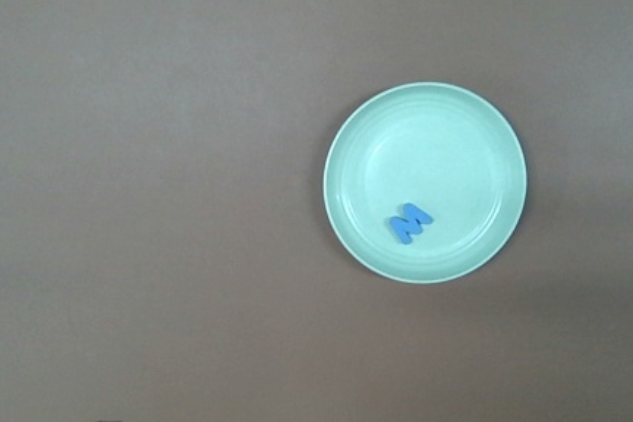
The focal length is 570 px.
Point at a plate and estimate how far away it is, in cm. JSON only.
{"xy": [427, 163], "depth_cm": 57.9}
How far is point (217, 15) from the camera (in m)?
0.574
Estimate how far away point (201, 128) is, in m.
0.597
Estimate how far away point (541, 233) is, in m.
0.589
